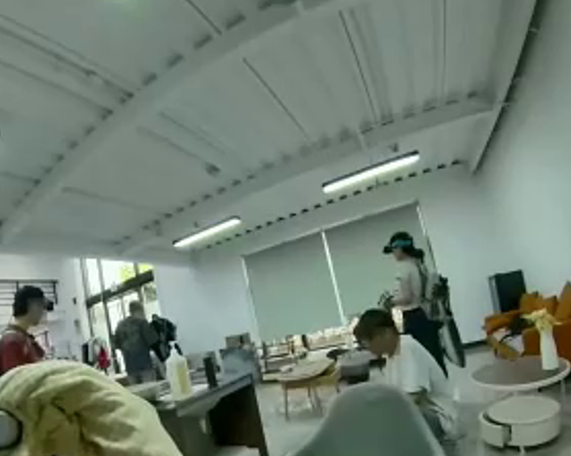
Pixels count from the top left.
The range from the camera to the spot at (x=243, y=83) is 2.45 meters.
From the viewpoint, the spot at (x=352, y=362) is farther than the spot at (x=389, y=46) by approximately 1.25 meters.
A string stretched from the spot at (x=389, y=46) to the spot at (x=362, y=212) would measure 2.86 meters.
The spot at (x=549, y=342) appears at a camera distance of 1.32 meters.
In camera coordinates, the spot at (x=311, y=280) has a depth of 4.86 meters.
